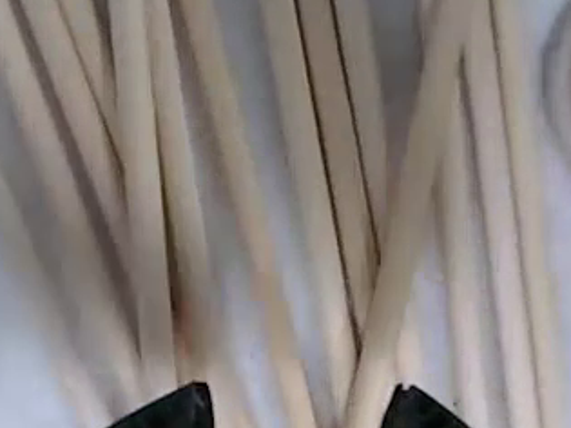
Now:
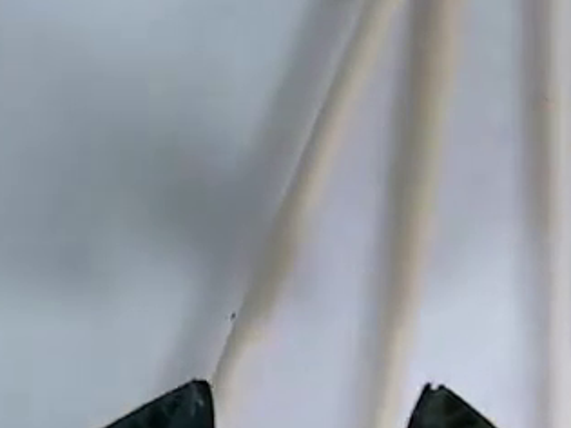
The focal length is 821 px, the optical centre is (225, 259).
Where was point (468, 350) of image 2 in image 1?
[44, 393]
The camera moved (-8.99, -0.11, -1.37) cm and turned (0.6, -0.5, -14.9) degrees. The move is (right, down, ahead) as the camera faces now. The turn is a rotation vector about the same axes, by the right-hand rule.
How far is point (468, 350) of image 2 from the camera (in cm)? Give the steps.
In image 1: (44, 393)
Lens distortion: small
With the camera's turn undone = (44, 393) rotated by (-0.6, 0.5, 14.9) degrees = (22, 351)
Parallax in x = 22 - 468 = -446 px
Pixels from centre = 22 - 225 = -203 px
Depth = (focal length * move right - pixels from centre * move ahead) / parallax = (821 * (-8.99) - (-203) * (-1.37)) / (-446) = (-7380.79 - 278.11) / (-446) = -7658.9 / (-446) = 17.2 cm
